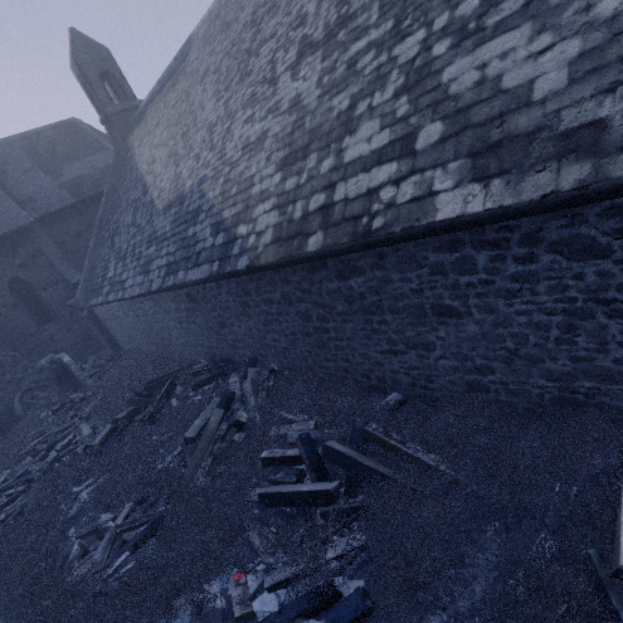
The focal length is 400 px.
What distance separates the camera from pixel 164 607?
468 cm

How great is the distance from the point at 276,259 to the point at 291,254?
1.30ft

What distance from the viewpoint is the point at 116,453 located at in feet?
30.8

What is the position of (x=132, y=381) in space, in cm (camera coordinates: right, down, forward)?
(-595, 240, 1347)

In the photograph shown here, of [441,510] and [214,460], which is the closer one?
[441,510]

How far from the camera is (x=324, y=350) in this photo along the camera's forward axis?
24.1ft

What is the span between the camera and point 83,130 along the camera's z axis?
81.0 feet

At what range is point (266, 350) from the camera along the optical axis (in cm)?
899

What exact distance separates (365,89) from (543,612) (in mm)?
6183

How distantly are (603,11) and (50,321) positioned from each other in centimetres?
2326

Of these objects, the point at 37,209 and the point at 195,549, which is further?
the point at 37,209

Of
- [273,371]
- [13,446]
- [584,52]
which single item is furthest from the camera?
[13,446]

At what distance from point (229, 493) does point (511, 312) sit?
4.55m

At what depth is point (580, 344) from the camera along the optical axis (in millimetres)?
3978

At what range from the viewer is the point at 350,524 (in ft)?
15.1

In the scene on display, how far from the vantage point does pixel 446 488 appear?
14.2 feet

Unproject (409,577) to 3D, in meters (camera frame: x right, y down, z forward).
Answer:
(0.94, 2.55, 3.62)

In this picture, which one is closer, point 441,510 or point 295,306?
point 441,510

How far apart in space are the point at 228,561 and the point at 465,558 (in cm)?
285

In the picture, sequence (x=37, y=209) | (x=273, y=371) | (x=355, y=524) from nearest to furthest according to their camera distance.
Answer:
(x=355, y=524)
(x=273, y=371)
(x=37, y=209)

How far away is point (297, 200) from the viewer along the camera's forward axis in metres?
6.44

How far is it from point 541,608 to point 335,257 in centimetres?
448

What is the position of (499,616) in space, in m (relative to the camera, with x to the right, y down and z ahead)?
(1.59, 2.58, 3.15)
